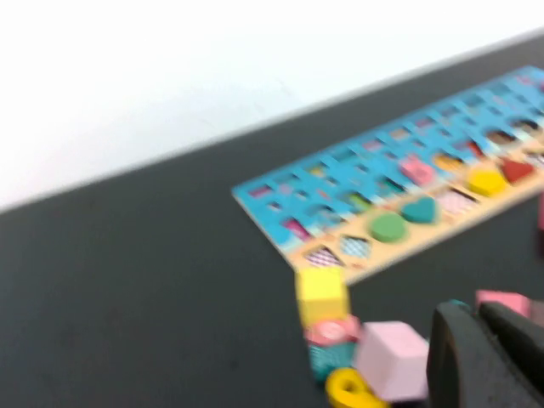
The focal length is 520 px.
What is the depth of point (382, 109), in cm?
71.1
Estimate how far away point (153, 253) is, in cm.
53.2
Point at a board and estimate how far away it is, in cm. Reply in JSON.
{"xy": [320, 207], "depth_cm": 54.7}
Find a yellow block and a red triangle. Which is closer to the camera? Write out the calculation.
Yellow block: at (321, 291), depth ≈ 40.9 cm
Red triangle: at (514, 170), depth ≈ 54.2 cm
Comparison: 40.9 < 54.2
Closer: yellow block
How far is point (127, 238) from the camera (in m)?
0.560
